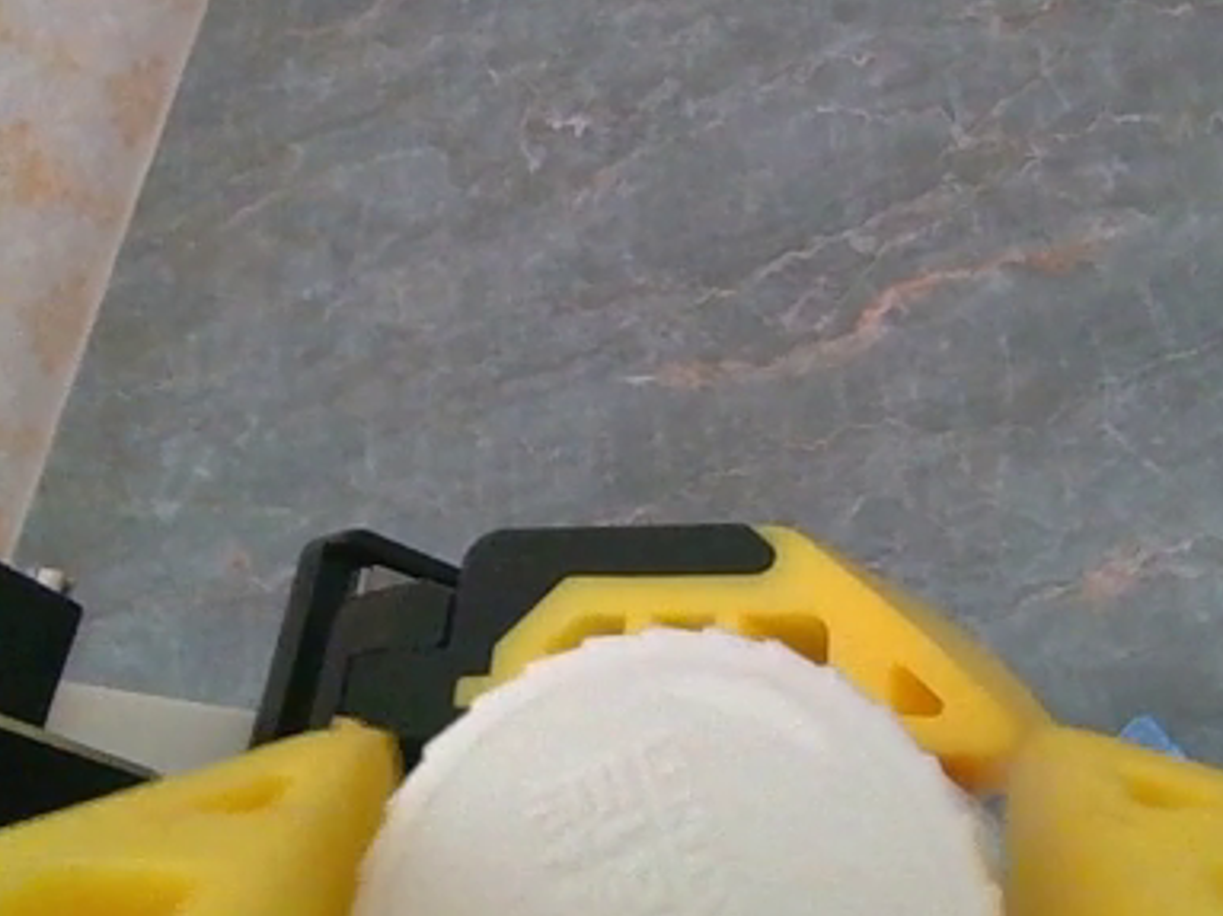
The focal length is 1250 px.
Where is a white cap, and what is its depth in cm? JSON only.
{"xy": [681, 869], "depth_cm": 7.5}
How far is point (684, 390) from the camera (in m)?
0.449
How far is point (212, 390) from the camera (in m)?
0.594
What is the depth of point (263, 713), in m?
0.163
